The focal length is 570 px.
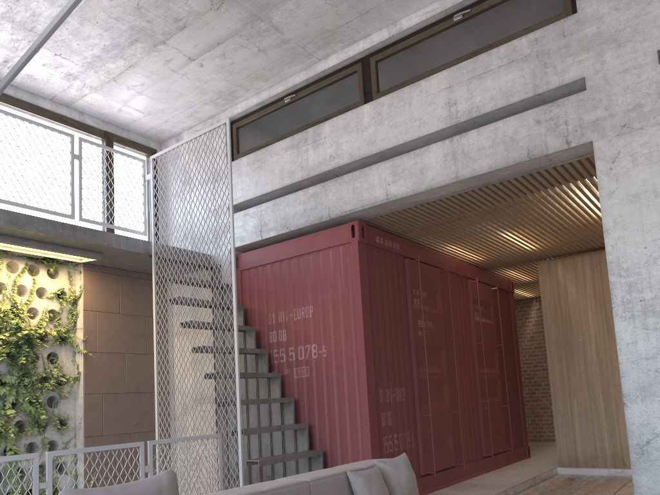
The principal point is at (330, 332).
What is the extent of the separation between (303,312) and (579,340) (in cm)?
433

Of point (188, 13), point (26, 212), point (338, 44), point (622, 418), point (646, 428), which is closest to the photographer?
point (646, 428)

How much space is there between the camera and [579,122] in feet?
15.4

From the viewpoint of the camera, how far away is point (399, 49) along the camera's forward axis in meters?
5.91

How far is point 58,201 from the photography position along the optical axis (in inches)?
272

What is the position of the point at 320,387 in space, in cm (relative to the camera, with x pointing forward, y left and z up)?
(633, 10, -62)

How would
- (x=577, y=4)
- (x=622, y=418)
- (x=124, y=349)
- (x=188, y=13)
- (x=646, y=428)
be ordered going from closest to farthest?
(x=646, y=428)
(x=577, y=4)
(x=188, y=13)
(x=124, y=349)
(x=622, y=418)

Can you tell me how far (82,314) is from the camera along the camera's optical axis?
22.2 ft

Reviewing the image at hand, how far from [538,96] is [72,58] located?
488 cm

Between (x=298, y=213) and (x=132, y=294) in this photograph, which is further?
(x=132, y=294)

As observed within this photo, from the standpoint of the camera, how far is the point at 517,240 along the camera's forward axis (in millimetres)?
7612

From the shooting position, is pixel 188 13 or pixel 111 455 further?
pixel 111 455

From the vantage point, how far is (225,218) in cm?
730

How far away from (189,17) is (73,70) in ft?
5.55

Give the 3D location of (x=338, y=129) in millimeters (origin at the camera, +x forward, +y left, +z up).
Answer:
(6254, -89, 2244)

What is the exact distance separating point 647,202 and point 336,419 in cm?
358

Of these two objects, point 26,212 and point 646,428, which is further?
point 26,212

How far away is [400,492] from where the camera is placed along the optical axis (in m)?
3.99

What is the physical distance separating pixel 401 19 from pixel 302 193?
2.05 m

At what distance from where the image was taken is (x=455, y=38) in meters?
5.56

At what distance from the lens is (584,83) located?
4796mm

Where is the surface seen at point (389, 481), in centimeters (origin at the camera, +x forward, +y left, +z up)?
(400, -42, -106)

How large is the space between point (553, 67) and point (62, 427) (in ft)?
20.3
